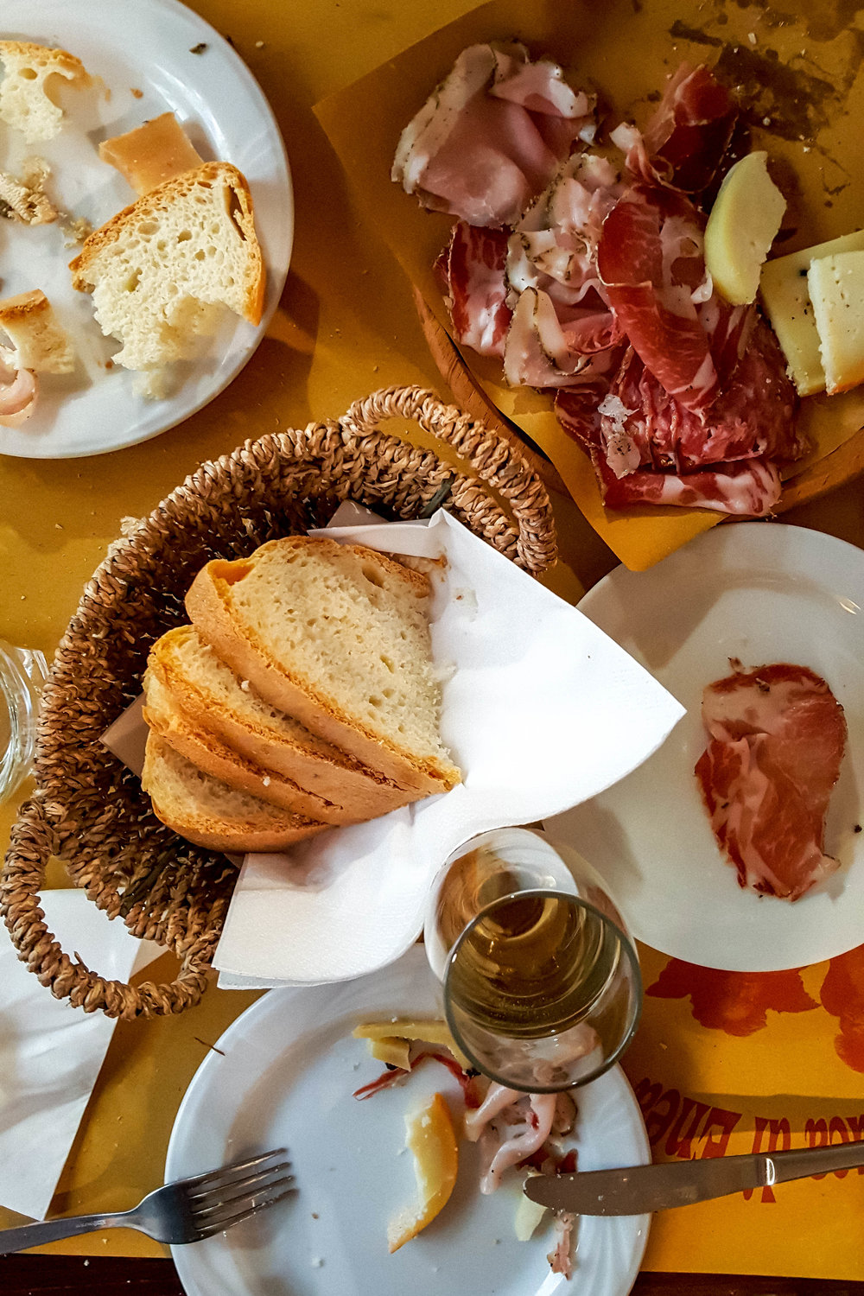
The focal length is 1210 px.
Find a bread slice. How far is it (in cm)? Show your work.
Position in the image: (334, 650)
Opposite edges: (218, 559), (459, 774)
Span in the image = √((459 - 218)² + (774 - 559)²) = 323 px
Physical span ≈ 14.9 cm
Distance from the camera = focal length · physical span / span in the image = 1210 · 14.9 / 323 = 55.8 cm
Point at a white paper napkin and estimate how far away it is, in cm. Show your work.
Position in the image: (503, 748)
Opposite edges: (270, 985), (576, 612)
Span in the image = √((576 - 270)² + (985 - 612)²) = 482 px
Physical span ≈ 22.0 cm
Distance from the camera = focal length · physical span / span in the image = 1210 · 22.0 / 482 = 55.2 cm
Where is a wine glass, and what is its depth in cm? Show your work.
Position in the image: (532, 961)
Opposite edges: (483, 834), (579, 1085)
Span in the image = √((579 - 483)² + (1085 - 834)²) = 269 px
Physical span ≈ 12.2 cm
Distance from the camera = focal length · physical span / span in the image = 1210 · 12.2 / 269 = 54.9 cm
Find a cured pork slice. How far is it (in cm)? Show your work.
Position in the image: (771, 774)
Opposite edges: (768, 668), (778, 896)
Span in the image = √((778 - 768)² + (896 - 668)²) = 228 px
Physical span ≈ 11.9 cm
Distance from the camera = focal length · physical span / span in the image = 1210 · 11.9 / 228 = 63.2 cm
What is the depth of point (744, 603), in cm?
64.5
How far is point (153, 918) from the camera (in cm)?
55.8
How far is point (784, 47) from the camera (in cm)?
61.9
